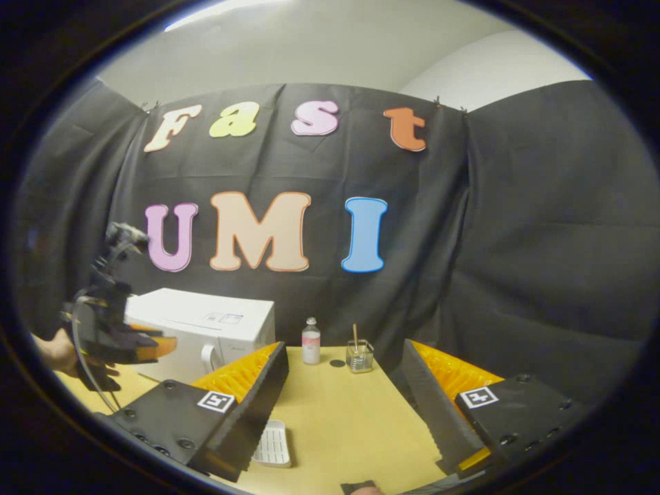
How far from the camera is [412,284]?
34.74 inches

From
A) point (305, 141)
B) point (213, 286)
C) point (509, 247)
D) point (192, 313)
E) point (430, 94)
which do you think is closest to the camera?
point (192, 313)

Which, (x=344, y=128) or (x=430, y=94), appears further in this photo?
(x=430, y=94)

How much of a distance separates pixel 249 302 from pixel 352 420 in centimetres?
49.8

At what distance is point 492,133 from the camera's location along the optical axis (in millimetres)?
679

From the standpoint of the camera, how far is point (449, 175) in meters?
0.843

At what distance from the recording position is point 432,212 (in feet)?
2.797

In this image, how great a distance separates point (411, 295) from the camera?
880 millimetres

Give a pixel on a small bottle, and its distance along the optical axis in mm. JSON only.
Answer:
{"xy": [311, 341], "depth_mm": 677}

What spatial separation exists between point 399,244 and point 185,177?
100.3cm

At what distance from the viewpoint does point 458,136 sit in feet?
2.785

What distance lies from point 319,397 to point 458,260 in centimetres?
81.2

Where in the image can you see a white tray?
[273,443]

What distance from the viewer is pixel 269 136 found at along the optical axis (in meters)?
0.862

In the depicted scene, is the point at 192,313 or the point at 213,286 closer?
the point at 192,313

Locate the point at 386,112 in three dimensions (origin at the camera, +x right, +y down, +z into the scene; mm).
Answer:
(265, -767, 882)

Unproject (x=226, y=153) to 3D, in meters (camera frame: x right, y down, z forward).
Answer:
(-0.464, -0.472, 0.822)

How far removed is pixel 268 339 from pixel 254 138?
0.910 meters

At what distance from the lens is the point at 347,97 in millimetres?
904

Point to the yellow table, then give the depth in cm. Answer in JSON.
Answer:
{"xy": [342, 412], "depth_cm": 41.7}
